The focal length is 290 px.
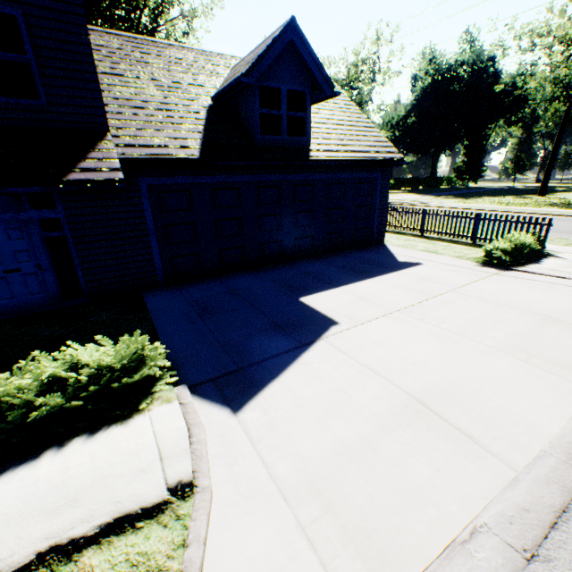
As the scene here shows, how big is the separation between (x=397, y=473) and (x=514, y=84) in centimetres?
6965

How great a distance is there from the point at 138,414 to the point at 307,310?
13.0 feet

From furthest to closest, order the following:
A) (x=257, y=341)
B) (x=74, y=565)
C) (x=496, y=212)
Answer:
(x=496, y=212) → (x=257, y=341) → (x=74, y=565)

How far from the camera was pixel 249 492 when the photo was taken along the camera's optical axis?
277 centimetres

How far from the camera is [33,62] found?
19.0 ft

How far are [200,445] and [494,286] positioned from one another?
8092 millimetres

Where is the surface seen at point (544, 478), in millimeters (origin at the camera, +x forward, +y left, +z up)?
(2830, -2560, -1906)

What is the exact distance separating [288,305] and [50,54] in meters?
7.28

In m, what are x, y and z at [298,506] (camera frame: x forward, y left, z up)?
(2.64, -0.11, -2.03)

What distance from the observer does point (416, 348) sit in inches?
196

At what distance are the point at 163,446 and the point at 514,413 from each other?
426cm

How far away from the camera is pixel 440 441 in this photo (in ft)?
10.6

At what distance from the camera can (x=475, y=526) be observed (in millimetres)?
2463

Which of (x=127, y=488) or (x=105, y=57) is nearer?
(x=127, y=488)

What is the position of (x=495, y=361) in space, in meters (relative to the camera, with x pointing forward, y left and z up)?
(4.52, -3.31, -1.19)

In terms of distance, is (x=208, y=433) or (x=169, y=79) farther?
(x=169, y=79)

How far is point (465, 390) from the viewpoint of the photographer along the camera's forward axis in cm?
396

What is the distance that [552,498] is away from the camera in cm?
266

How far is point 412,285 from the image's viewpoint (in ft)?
26.0

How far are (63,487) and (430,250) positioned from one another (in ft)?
40.3

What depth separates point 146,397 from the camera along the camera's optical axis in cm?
390

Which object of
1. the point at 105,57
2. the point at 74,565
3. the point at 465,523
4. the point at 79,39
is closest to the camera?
the point at 74,565
